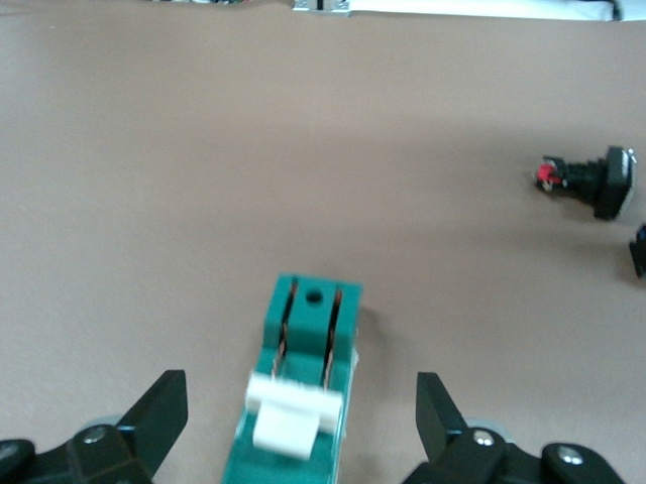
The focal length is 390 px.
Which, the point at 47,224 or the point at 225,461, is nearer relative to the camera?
the point at 225,461

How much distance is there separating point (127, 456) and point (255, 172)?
25.2 centimetres

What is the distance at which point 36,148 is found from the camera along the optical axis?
0.341 meters

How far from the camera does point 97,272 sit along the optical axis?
25.2 cm

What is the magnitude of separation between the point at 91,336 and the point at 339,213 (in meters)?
0.177

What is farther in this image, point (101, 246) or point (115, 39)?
point (115, 39)

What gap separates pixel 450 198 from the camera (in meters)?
0.304

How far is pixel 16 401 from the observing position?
0.197 meters

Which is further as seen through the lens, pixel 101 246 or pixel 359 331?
pixel 101 246

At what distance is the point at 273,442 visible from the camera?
14.6 centimetres

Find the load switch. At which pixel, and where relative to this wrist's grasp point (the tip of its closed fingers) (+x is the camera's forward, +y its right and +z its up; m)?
[304,394], offset (-0.008, 0.002, 0.003)

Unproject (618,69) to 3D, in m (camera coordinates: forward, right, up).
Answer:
(0.459, 0.345, 0.210)

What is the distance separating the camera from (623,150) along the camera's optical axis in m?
0.290

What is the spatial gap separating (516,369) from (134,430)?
0.188 metres

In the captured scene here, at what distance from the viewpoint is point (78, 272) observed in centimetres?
25.2

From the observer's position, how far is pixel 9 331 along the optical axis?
223mm

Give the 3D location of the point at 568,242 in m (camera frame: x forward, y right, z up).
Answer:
(0.275, 0.172, 0.003)

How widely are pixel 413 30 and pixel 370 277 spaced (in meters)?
0.432
